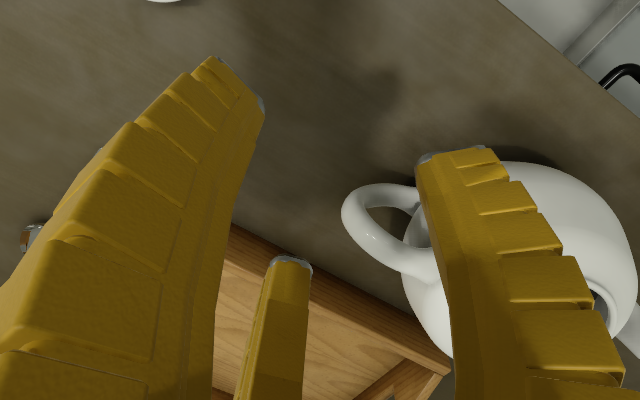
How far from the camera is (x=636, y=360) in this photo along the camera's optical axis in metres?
0.436

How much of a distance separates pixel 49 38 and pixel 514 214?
30.7 centimetres

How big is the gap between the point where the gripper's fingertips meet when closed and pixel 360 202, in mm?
123

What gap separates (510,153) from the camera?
1.033 feet

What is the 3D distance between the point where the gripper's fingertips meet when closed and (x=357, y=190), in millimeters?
134

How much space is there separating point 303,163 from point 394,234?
0.324 ft

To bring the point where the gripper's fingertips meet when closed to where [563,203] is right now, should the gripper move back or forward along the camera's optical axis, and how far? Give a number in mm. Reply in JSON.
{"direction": "forward", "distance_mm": 104}

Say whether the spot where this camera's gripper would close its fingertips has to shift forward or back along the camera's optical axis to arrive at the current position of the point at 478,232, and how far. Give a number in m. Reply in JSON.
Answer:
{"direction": "back", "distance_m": 0.041}

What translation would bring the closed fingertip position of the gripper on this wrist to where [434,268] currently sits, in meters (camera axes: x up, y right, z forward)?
(-0.040, 0.064, 0.110)

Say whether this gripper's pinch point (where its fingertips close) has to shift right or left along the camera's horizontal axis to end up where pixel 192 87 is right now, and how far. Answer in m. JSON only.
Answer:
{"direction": "left", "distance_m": 0.028}

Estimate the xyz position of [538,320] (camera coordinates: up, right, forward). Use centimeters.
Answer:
(-2.0, 3.7, 7.3)

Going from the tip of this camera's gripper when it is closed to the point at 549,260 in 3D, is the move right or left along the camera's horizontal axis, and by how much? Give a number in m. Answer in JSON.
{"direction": "right", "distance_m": 0.044}

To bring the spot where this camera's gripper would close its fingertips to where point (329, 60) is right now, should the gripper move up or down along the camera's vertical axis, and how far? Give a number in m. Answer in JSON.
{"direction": "up", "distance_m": 0.089}

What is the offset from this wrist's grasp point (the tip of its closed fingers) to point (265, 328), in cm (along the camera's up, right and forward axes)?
(-3.8, -1.6, -1.0)

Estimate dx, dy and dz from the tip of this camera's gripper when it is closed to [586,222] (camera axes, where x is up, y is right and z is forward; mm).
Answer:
(-13, 142, 98)

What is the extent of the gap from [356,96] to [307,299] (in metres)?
0.188

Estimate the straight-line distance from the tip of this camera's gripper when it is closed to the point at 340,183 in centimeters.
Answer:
20.1

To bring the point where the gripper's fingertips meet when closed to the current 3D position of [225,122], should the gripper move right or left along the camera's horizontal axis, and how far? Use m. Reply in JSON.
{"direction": "left", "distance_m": 0.021}

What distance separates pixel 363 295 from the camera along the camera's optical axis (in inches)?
15.39

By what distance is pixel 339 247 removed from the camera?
0.371 m
